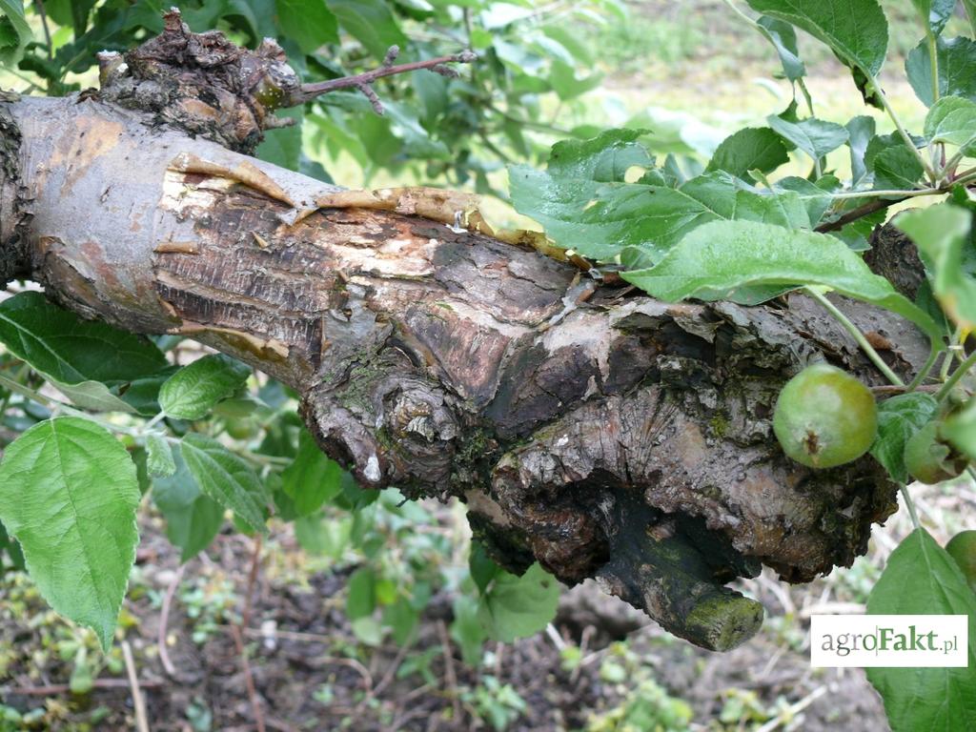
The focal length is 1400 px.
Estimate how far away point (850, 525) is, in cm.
38.9
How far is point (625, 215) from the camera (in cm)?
41.3
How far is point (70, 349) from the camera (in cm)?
47.9
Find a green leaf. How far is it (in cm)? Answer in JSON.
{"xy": [769, 266], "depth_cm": 33.8}
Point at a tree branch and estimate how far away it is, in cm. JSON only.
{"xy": [379, 73], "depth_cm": 47.5}
